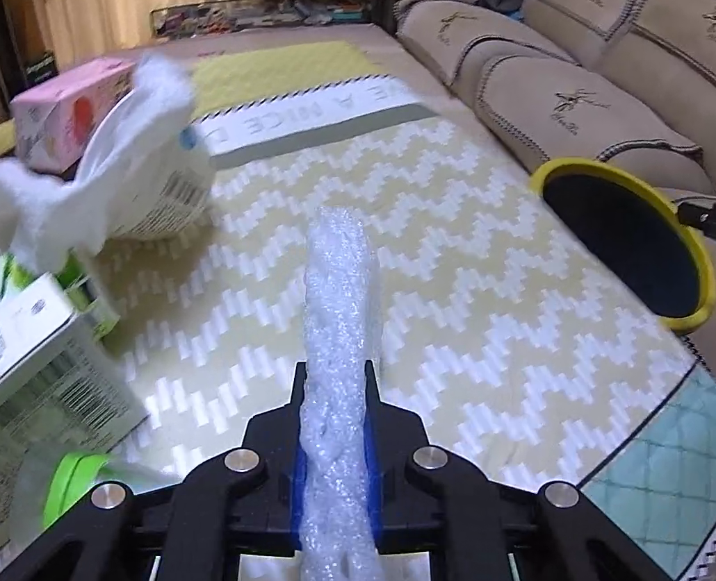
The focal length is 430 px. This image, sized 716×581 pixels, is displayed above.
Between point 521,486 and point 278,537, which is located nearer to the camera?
point 278,537

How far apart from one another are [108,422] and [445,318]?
165 mm

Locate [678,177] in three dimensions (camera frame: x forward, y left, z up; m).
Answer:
(0.905, -0.892, 0.298)

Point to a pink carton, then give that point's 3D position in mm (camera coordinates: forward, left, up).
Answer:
(74, 120), at (200, 168, 101)

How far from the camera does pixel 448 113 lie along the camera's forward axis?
144.4 centimetres

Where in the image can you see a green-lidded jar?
[74, 488]

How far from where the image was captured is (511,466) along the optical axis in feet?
0.557

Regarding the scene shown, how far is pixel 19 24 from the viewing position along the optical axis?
1467mm

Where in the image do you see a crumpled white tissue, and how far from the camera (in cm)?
(67,207), 13.0 cm

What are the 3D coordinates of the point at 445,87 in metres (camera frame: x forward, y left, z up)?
(1.588, -0.371, 0.823)

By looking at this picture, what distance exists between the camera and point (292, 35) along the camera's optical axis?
1904 mm

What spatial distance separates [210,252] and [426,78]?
1.703 m

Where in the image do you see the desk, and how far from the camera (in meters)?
(470,304), 0.225 meters

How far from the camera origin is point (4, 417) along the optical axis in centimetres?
9.8

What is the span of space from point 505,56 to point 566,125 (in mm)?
433

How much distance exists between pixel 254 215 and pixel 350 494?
199 mm

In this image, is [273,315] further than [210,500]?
Yes

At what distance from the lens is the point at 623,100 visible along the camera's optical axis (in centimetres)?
108.2

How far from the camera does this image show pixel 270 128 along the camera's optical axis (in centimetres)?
30.8

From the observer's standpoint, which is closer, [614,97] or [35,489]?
[35,489]

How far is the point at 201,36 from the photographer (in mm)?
1929
